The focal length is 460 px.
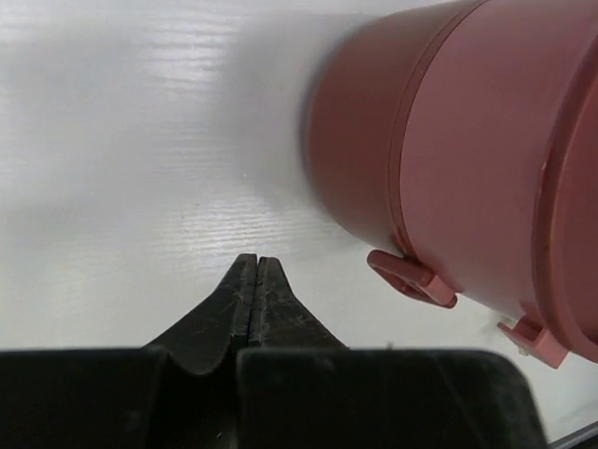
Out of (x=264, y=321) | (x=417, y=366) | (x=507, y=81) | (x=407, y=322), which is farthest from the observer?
(x=407, y=322)

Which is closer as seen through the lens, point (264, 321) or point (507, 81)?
point (264, 321)

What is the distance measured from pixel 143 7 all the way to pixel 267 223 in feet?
0.440

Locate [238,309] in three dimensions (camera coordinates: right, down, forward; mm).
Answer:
(-13, 18, 97)

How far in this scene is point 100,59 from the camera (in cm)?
21.2

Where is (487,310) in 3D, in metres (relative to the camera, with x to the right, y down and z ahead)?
(0.163, 0.075, 0.411)

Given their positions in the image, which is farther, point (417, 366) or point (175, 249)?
point (175, 249)

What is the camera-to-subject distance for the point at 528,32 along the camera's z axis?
14.6cm

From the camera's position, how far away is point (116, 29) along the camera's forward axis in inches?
8.35

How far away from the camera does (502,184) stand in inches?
5.78

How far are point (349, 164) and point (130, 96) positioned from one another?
0.113 meters

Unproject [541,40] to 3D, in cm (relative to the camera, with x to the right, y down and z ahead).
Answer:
(7.3, -5.5, 14.0)

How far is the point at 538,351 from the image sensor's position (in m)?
0.162

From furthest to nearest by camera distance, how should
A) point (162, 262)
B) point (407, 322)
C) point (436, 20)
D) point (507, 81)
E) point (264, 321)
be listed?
point (407, 322) > point (162, 262) > point (436, 20) > point (507, 81) > point (264, 321)

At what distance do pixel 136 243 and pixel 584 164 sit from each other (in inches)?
8.02

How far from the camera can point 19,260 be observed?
0.719 ft

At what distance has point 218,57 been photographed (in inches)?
9.41

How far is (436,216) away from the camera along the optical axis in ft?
0.583

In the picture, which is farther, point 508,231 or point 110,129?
point 110,129

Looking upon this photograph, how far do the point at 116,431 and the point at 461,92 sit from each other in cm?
15.7

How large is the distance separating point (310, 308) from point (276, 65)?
0.519 feet

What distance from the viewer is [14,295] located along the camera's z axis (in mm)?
223

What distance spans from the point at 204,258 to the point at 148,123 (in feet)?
0.271
